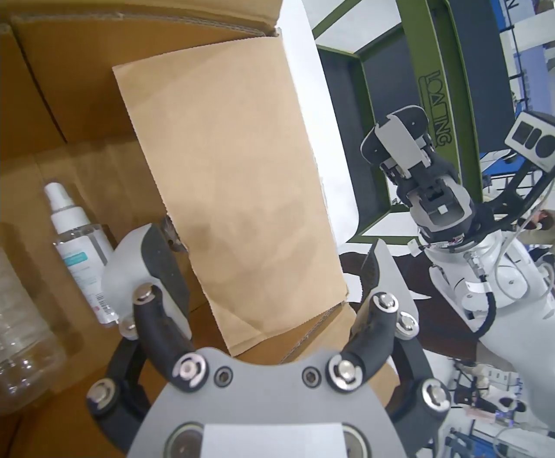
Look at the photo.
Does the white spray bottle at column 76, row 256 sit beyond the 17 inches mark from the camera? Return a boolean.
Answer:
False
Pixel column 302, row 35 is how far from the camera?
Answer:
15.3 inches.
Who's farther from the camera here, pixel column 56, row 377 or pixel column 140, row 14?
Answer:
Pixel column 56, row 377.
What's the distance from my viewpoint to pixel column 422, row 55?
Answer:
16.1 inches.
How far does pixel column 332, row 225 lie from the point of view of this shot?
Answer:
17.3 inches.
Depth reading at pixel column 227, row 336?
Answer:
6.7 inches.
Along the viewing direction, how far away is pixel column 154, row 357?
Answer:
2.5 inches.
